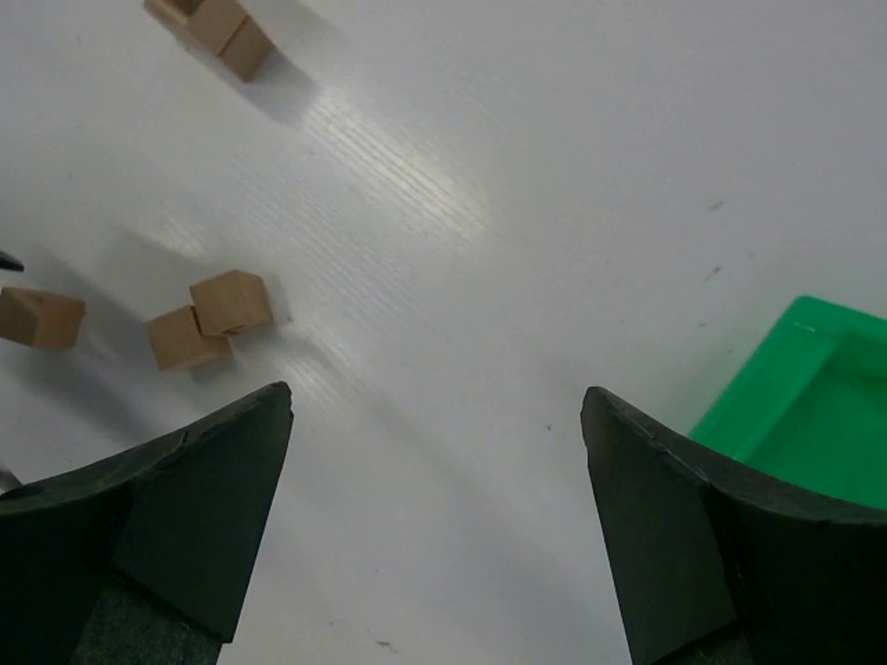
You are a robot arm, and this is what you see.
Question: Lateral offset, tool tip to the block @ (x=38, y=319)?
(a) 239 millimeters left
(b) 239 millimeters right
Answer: (a) 239 millimeters left

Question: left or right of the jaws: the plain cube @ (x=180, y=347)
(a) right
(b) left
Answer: (b) left

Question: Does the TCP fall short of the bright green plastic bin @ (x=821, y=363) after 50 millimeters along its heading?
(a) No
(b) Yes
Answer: (b) Yes

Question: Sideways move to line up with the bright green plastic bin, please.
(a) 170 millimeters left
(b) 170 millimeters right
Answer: (b) 170 millimeters right

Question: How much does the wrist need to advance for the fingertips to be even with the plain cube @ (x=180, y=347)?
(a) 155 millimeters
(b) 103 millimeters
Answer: (b) 103 millimeters

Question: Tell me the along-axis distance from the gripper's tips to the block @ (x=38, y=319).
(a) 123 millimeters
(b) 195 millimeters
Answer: (a) 123 millimeters

